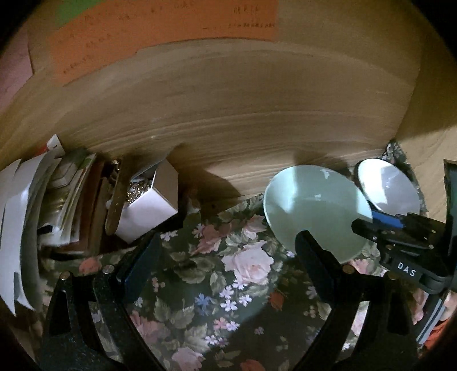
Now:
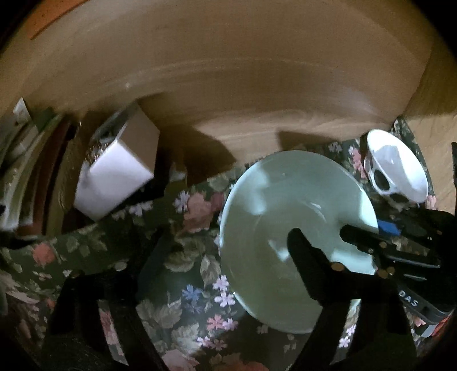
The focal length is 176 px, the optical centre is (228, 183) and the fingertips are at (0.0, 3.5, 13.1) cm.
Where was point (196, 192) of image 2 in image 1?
[209, 224]
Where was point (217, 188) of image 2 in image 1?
[225, 219]
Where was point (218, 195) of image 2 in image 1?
[226, 225]
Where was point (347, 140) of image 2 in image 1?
[342, 169]
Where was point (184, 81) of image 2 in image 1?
[198, 135]
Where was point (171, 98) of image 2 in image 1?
[189, 148]
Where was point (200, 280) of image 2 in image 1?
[209, 290]
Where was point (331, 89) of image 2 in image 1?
[324, 127]
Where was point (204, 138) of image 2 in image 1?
[213, 178]
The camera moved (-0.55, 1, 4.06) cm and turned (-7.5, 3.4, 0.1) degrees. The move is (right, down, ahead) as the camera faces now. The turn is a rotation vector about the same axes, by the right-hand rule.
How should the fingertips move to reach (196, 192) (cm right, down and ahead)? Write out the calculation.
In image 1: (209, 224)
Lens distortion: small
Corrected for the turn = (209, 224) rotated by (7.5, -3.4, -0.1) degrees = (199, 201)
Shift in y = 201 − 192 = 9 px, too small to triangulate
Depth ≈ 12.3 cm
Right of the camera = (x − centre x) × depth / focal length = (196 − 228) × 12.3 / 176 = -2.2 cm
Down from the camera = (y − centre y) × depth / focal length = (192 − 183) × 12.3 / 176 = 0.6 cm
From the fingertips = (right, down, depth) − fingertips = (-2.2, 0.6, 12.3) − (0.0, 3.5, 13.1) = (-2.2, -2.9, -0.8) cm
Would the fingertips close on that exact spot? no
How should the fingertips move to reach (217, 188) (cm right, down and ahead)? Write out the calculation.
In image 1: (225, 219)
Lens distortion: small
Corrected for the turn = (225, 219) rotated by (7.5, -3.4, -0.1) degrees = (215, 196)
Shift in y = 196 − 188 = 8 px, too small to triangulate
Depth ≈ 13.2 cm
Right of the camera = (x − centre x) × depth / focal length = (217 − 228) × 13.2 / 176 = -0.8 cm
Down from the camera = (y − centre y) × depth / focal length = (188 − 183) × 13.2 / 176 = 0.4 cm
From the fingertips = (right, down, depth) − fingertips = (-0.8, 0.4, 13.2) − (0.0, 3.5, 13.1) = (-0.8, -3.1, 0.1) cm
Would the fingertips close on that exact spot? no
